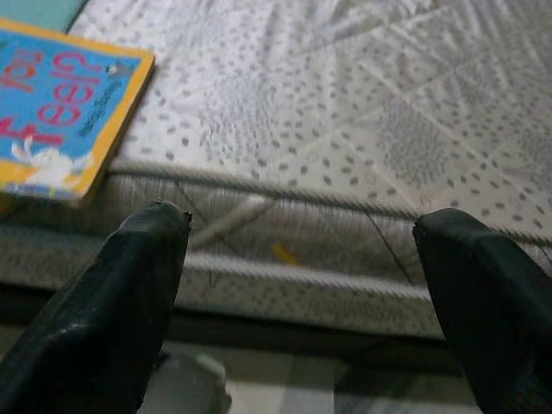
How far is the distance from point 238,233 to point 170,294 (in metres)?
0.179

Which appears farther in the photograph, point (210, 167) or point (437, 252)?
point (210, 167)

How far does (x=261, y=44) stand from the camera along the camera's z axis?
359 mm

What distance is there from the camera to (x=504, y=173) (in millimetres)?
313

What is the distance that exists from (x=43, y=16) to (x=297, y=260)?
1.034 ft

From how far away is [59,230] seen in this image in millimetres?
263

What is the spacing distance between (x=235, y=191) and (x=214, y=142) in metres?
0.047

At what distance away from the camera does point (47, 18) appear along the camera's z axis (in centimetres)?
31.8

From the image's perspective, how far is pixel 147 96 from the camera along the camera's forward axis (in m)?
0.288

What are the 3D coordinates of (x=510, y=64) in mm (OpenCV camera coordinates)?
(280, -168, 426)

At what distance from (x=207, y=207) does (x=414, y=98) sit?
9.34 inches

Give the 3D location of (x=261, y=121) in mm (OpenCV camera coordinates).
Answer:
(-14, -69, 296)

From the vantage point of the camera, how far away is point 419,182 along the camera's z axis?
0.950ft

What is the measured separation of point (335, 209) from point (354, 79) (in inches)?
6.30

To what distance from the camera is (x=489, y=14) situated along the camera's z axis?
1.630 ft

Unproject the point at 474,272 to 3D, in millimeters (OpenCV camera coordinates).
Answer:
(40, 14, 71)

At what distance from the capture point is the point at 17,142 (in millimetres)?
227

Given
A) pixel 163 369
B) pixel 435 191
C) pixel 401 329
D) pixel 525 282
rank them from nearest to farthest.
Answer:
pixel 525 282
pixel 163 369
pixel 435 191
pixel 401 329

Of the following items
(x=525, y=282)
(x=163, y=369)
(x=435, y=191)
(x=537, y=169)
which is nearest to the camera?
(x=525, y=282)

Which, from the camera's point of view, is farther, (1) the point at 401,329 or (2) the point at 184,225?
(1) the point at 401,329

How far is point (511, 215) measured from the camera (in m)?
0.288

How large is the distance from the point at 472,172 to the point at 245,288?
0.735 feet

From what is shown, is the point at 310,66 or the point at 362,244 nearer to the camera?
the point at 362,244
